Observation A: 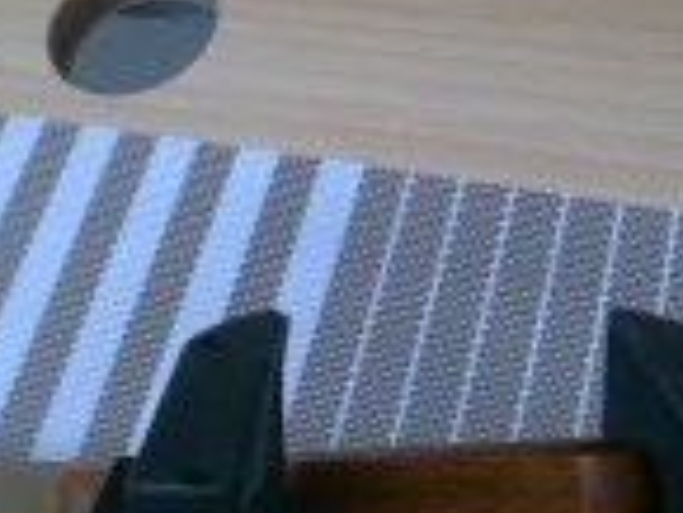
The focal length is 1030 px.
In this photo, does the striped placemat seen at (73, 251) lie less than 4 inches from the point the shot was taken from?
no
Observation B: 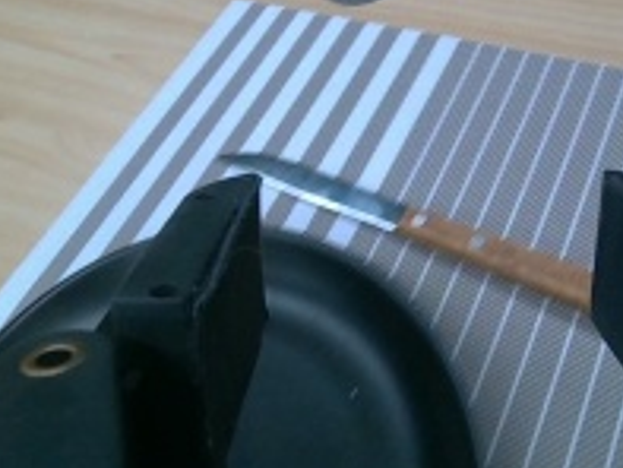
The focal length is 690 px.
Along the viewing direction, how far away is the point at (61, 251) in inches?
I'd say 13.8 inches.
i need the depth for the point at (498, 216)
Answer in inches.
Looks like 11.7 inches.
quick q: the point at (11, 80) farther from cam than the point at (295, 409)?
yes
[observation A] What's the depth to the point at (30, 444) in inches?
The camera is 9.3 inches from the point at (30, 444).
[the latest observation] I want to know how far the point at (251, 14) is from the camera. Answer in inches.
Looks like 16.2 inches.
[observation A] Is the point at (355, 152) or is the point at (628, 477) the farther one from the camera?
My answer is the point at (355, 152).
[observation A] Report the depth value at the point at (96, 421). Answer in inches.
Somewhere near 9.3 inches.
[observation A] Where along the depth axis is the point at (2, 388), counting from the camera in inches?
I'd estimate 9.6 inches.
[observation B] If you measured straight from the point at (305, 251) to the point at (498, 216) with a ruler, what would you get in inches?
I get 3.4 inches.
